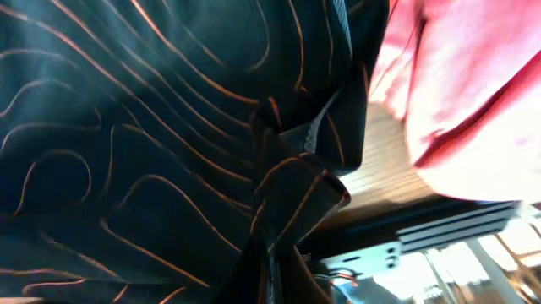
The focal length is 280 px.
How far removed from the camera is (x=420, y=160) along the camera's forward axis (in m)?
0.182

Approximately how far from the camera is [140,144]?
17.3cm

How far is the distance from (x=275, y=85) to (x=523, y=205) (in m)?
0.237

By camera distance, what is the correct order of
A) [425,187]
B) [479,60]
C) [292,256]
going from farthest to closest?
[425,187]
[479,60]
[292,256]

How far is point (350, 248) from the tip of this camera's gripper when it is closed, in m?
0.166

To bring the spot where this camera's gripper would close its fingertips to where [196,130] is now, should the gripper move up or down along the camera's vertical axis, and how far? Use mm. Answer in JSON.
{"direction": "up", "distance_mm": 47}

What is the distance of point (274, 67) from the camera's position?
0.462 ft

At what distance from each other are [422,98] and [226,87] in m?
0.102

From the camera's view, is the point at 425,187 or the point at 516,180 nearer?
the point at 516,180

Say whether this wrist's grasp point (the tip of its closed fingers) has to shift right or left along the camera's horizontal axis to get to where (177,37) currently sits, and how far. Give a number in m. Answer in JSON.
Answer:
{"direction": "left", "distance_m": 0.042}

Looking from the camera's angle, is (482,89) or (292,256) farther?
(482,89)

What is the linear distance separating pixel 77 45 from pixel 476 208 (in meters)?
0.302

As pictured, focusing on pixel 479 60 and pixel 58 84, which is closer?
pixel 479 60

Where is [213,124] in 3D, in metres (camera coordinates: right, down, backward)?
(-0.032, -0.016, -0.163)

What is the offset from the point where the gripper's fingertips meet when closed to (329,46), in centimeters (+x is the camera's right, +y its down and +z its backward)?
(2.9, -8.5, -3.5)

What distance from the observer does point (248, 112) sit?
0.517 feet

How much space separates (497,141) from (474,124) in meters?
0.017

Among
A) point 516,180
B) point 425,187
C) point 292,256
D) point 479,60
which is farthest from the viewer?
point 425,187

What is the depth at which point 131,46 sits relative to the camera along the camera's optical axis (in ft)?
0.435

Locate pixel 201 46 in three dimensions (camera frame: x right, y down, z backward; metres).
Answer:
(-0.032, -0.051, -0.132)

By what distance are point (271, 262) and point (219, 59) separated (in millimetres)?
103

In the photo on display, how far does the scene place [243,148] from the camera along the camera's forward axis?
0.562 feet

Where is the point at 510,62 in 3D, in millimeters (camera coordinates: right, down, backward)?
(99, -36, -111)

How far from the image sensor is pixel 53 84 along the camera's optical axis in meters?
0.146

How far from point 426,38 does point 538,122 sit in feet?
0.249

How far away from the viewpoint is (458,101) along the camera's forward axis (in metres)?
0.132

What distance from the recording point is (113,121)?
16.3 centimetres
